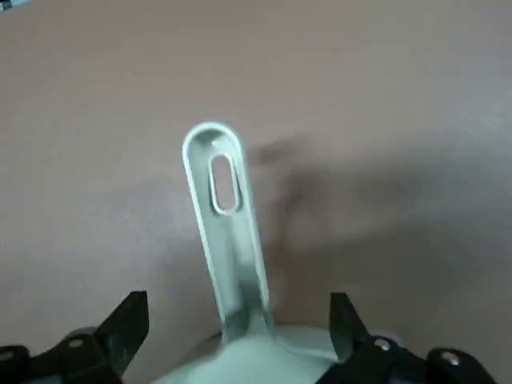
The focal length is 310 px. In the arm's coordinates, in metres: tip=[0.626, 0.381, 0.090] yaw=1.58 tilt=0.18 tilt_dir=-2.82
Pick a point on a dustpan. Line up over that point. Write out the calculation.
Dustpan: pixel (249, 365)
Going straight down, the gripper lands at: (247, 282)
Error right in the image ≈ 0.001 m
Error up in the image ≈ -0.054 m
Image right, in the arm's axes = (cos(yaw), sin(yaw)) = (cos(1.58), sin(1.58)) = (-0.009, 1.000)
Image up, in the arm's axes = (-sin(yaw), cos(yaw)) = (-1.000, -0.009)
Move = error right * image right + error up * image up = 0.001 * (-0.009, 1.000) + (-0.054) * (-1.000, -0.009) = (0.054, 0.001) m
Target = tip + move = (0.626, 0.381) + (0.054, 0.001) = (0.680, 0.382) m
Distance to move = sqrt(0.054^2 + 0.001^2) = 0.054 m
Lined up before moving (within 0.02 m)? 0.054 >= 0.02, so no
